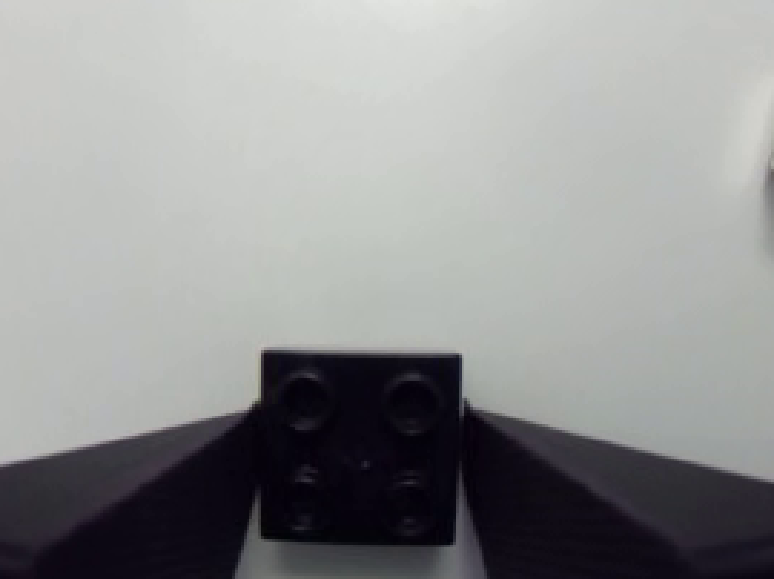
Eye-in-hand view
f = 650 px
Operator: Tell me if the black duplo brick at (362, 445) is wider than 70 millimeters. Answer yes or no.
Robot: No.
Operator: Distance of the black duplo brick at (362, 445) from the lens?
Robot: 94 millimeters.
